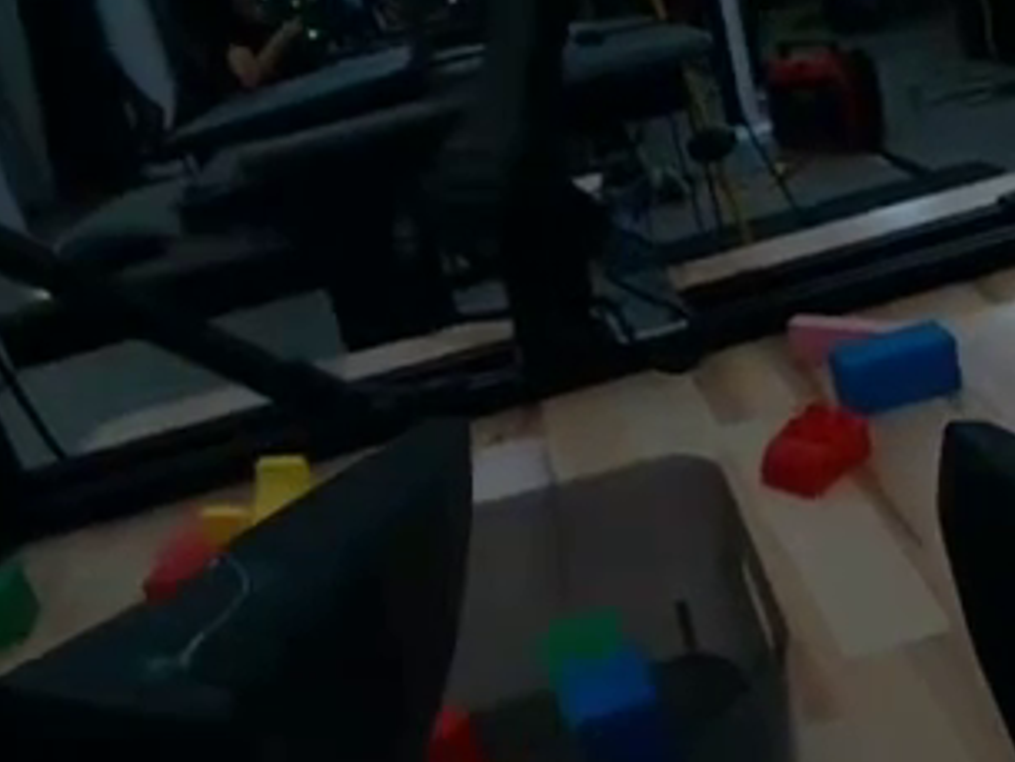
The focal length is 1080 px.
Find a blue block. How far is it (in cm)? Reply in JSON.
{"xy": [893, 371], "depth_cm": 55.3}
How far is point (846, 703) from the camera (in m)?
0.37
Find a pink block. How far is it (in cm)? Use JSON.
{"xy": [820, 334], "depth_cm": 61.9}
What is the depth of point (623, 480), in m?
0.39
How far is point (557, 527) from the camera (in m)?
0.40
